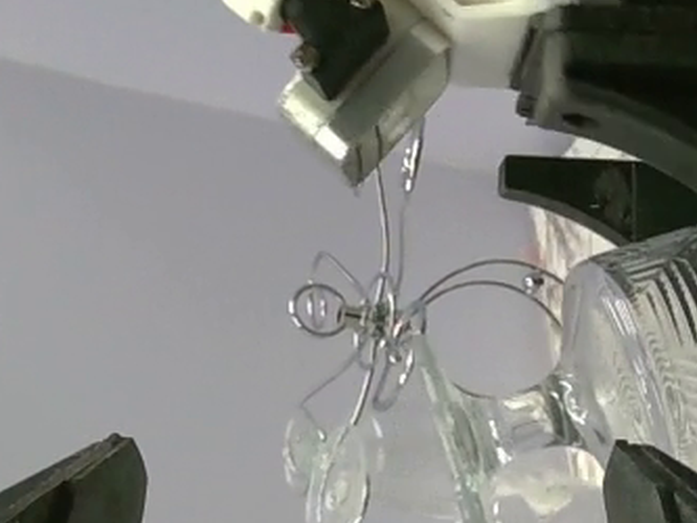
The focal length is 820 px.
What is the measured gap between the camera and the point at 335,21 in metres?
0.19

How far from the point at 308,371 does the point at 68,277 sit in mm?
242

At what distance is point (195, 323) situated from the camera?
2.638ft

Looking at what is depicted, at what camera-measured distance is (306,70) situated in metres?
0.20

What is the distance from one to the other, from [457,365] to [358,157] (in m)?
0.69

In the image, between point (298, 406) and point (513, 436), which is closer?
point (513, 436)

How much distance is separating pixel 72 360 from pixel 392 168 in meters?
0.44

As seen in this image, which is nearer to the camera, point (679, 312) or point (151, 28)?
point (679, 312)

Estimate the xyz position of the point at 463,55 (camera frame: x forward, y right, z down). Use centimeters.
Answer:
(20.1, 2.8, -4.9)

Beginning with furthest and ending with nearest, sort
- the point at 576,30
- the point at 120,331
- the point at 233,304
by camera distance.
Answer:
the point at 233,304
the point at 120,331
the point at 576,30

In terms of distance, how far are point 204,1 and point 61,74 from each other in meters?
0.19

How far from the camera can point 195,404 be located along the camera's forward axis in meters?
0.76

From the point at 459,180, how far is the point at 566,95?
0.89m

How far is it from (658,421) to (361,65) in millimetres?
104

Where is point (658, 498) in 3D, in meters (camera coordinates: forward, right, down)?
(0.119, 0.048, 0.036)

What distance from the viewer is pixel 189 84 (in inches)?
37.42

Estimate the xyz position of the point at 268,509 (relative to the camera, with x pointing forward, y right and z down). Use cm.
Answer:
(71.6, -7.1, 22.0)

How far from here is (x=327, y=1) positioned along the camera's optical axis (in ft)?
0.63

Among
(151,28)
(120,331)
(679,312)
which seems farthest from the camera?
(151,28)

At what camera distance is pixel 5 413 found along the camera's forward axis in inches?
27.55

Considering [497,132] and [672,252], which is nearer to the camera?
[672,252]

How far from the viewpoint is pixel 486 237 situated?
98.9cm

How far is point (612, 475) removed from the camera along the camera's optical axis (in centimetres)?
15.2
